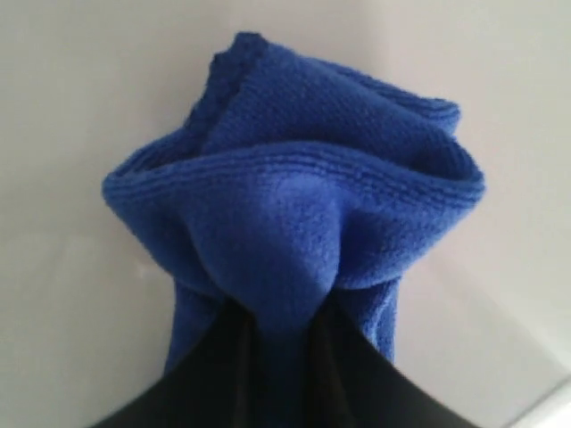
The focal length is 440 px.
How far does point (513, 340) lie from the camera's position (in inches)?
6.54

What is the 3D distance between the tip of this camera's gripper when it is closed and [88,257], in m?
0.06

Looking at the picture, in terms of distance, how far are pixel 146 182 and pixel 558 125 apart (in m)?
0.12

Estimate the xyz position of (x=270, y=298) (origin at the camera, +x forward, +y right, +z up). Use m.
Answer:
(0.090, -0.003, -0.021)

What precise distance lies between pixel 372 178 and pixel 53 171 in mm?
84

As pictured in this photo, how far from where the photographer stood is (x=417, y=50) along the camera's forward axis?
0.12m

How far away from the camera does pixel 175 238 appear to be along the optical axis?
0.10 m

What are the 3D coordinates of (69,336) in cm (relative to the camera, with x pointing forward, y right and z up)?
(12.4, -6.0, -3.9)

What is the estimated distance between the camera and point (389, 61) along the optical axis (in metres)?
0.13

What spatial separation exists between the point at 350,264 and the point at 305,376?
2.6cm

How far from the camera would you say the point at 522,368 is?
0.17 metres

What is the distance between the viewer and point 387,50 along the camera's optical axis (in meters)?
0.13

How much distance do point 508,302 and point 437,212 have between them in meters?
0.08

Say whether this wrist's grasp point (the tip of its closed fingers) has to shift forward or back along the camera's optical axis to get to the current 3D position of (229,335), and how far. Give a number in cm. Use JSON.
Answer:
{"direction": "back", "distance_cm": 3.3}

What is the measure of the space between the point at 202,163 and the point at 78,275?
56 millimetres

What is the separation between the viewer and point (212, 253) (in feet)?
0.31

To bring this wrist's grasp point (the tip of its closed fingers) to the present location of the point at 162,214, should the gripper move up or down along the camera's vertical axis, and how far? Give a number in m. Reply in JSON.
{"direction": "up", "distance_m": 0.028}

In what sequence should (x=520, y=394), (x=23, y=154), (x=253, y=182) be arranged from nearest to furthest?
(x=253, y=182) < (x=23, y=154) < (x=520, y=394)

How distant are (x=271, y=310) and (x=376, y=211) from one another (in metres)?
0.03

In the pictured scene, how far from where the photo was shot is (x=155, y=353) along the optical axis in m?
0.13

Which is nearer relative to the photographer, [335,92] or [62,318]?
[335,92]

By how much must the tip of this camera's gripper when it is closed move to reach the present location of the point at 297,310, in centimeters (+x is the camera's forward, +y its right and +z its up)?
(-3.0, 0.3, 0.8)

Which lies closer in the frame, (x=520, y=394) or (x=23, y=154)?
(x=23, y=154)

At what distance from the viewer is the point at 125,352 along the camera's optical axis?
131mm

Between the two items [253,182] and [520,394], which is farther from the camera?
[520,394]

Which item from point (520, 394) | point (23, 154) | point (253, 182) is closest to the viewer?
point (253, 182)

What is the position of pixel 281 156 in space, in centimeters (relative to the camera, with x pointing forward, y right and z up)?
(9.1, -0.1, 0.8)
